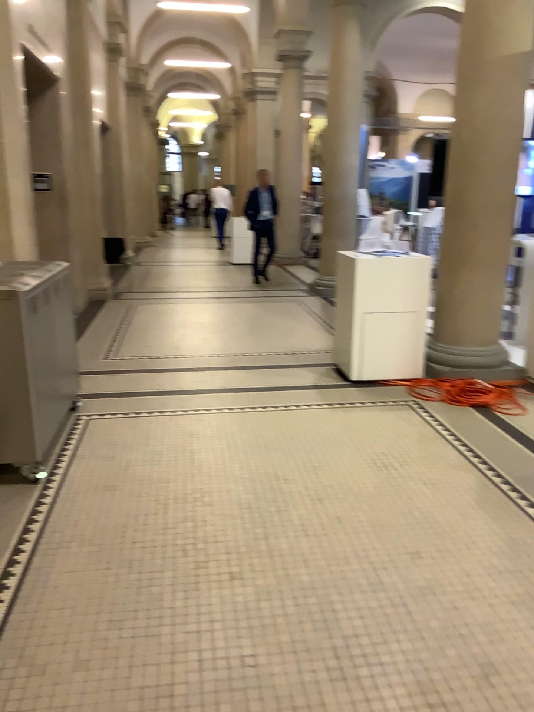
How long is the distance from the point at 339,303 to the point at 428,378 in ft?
3.09

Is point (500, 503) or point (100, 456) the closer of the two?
point (500, 503)

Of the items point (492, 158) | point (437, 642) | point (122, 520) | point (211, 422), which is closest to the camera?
point (437, 642)

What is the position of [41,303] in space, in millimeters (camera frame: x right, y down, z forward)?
(-1291, -259, 3402)

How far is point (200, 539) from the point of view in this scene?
2.56m

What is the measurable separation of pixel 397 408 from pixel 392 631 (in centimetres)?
223

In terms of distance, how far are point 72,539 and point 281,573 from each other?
3.02ft

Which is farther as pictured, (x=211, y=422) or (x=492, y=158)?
(x=492, y=158)

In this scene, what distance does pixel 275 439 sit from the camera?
3.62 metres

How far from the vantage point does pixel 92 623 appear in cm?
205

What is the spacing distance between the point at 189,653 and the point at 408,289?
11.0ft

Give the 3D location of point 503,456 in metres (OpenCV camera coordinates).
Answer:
(1.36, 0.62, 3.39)

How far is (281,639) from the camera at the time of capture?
1.99 meters

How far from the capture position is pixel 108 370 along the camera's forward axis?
15.9 feet

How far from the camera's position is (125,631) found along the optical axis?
202 centimetres

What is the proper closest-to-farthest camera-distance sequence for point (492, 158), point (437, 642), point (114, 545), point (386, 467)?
1. point (437, 642)
2. point (114, 545)
3. point (386, 467)
4. point (492, 158)

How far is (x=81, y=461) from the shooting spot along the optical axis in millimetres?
3283

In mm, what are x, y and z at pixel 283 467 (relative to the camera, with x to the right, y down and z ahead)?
(98, 655, 3250)

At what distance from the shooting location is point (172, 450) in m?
3.44

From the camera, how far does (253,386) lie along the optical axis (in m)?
4.59

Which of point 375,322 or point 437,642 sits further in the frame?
point 375,322

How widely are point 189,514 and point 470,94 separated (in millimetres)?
3591

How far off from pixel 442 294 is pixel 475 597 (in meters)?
2.95
